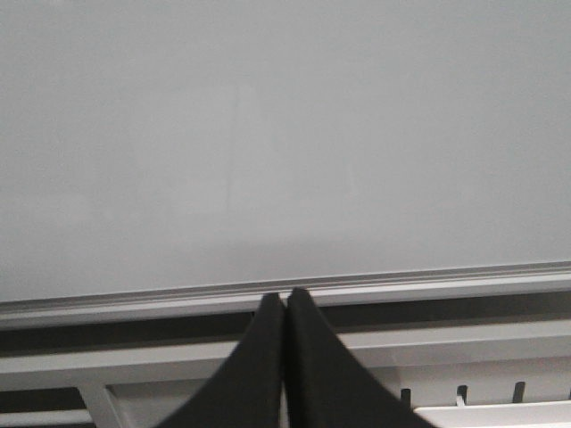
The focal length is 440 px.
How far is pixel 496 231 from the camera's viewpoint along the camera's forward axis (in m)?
0.267

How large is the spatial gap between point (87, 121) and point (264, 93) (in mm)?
97

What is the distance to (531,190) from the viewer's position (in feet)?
0.836

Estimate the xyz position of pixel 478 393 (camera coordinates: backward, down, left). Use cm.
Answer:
(-34.0, 14.6, -14.6)

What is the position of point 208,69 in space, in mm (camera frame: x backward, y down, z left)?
(-226, -70, 42)

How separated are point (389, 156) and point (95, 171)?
0.549 ft

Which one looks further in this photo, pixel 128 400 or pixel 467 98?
pixel 128 400

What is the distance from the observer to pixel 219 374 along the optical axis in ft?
0.246

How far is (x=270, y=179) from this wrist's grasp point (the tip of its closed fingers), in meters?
0.144

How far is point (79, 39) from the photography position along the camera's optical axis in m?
0.220

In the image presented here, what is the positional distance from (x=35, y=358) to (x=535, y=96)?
36.1 centimetres

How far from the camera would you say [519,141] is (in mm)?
242

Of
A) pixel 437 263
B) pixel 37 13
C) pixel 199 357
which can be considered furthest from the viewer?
pixel 199 357

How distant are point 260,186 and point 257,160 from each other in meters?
0.017

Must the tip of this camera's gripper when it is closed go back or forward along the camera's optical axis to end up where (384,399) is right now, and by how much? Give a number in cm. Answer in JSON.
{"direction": "back", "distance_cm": 5.1}

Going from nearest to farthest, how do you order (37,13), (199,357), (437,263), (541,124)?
1. (37,13)
2. (541,124)
3. (437,263)
4. (199,357)

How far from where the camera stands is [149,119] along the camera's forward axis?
0.238m

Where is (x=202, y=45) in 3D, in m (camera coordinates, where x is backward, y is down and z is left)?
(-0.221, -0.080, 0.043)

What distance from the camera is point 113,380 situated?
31.5 cm

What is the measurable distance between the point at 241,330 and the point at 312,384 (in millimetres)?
240

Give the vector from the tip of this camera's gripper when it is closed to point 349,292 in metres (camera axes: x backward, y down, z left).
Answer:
(-0.144, 0.020, -0.035)

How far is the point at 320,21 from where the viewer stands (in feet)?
0.706

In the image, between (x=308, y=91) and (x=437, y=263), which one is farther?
(x=437, y=263)

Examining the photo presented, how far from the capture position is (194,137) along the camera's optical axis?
242 mm

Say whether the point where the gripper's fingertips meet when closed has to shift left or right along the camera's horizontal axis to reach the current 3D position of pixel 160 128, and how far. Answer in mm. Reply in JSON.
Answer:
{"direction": "left", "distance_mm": 71}

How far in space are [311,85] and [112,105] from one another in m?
0.107

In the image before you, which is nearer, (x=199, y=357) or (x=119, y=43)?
(x=119, y=43)
